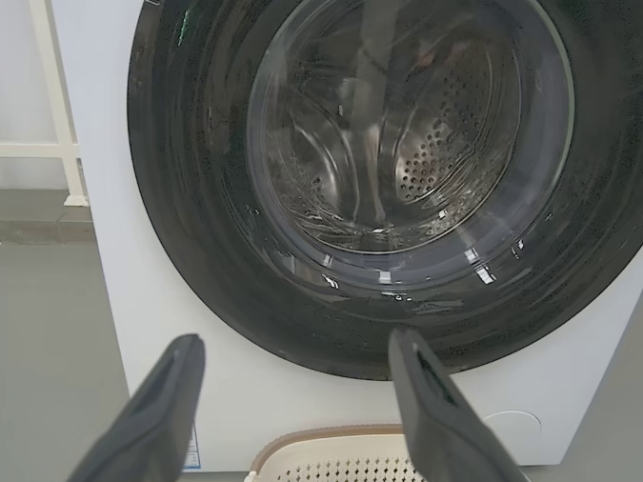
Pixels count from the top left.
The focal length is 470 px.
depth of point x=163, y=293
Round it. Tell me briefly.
Roughly 47cm.
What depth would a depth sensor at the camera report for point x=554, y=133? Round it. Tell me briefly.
44cm or so.
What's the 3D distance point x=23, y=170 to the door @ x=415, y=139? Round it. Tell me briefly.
My estimate is 124cm.
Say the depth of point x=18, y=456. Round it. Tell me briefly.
Roughly 62cm.
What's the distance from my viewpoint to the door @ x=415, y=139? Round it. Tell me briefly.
Roughly 47cm.
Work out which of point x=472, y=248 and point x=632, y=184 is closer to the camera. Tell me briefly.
That would be point x=632, y=184.
